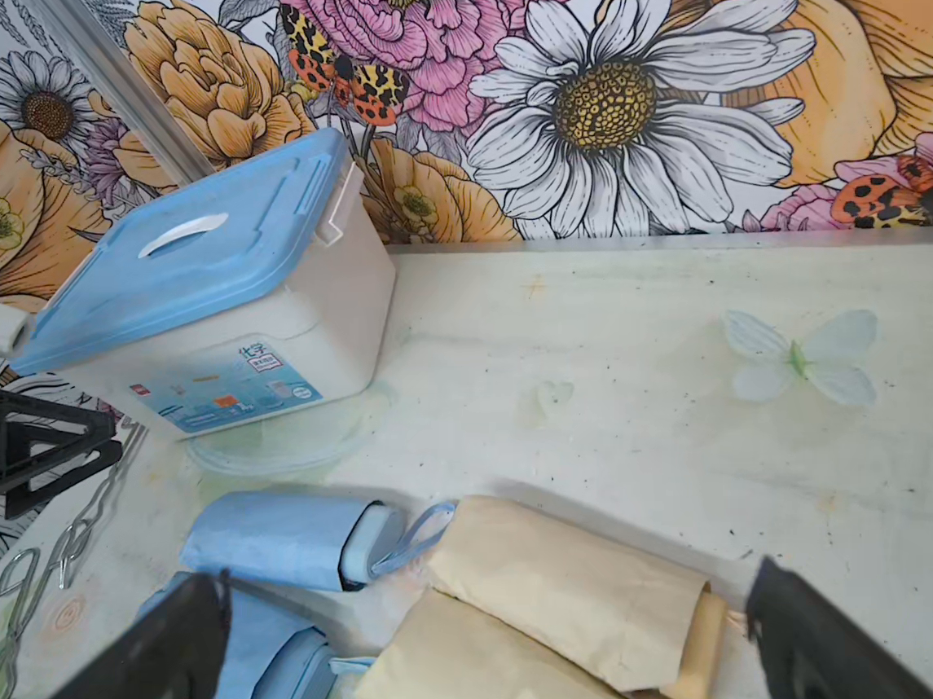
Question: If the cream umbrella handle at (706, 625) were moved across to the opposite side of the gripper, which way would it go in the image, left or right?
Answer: left

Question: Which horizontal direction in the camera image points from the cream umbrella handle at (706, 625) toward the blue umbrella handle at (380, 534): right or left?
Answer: left

